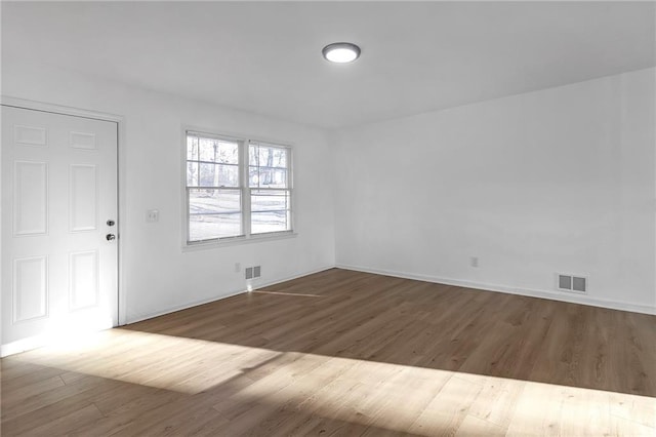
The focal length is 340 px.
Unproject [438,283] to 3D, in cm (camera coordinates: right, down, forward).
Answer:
(165, 97, 511)

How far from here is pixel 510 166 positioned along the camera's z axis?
4.52 m

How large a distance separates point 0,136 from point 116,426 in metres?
2.58

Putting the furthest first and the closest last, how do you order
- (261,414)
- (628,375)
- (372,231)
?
(372,231) > (628,375) > (261,414)

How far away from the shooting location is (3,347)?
2.89m

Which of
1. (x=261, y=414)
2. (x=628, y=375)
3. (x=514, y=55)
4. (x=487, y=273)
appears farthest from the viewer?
(x=487, y=273)

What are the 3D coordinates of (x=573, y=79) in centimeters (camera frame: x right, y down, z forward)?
(276, -156, 383)

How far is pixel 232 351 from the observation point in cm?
295

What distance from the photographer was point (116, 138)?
3.57 meters

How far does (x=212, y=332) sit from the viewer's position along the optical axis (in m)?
3.36

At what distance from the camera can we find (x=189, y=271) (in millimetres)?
4223

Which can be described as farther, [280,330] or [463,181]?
[463,181]

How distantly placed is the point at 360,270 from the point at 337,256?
56cm

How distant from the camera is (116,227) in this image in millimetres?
3594

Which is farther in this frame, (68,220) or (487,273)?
(487,273)

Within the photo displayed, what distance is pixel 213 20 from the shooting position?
96.2 inches

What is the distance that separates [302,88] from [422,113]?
84.2 inches

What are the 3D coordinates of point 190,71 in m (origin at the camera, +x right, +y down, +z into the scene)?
(-1.35, -1.44, 3.34)

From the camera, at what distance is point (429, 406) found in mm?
2133

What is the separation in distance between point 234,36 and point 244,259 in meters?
2.99

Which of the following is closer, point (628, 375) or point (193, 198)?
point (628, 375)

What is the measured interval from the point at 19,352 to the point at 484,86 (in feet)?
17.6

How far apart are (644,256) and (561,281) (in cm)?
83
